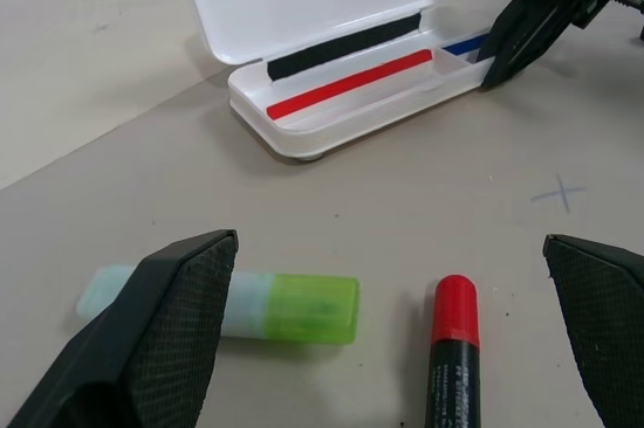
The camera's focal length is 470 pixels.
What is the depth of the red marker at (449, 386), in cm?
15.4
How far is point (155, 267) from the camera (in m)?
0.075
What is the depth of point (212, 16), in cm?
27.5
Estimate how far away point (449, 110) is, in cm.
27.8
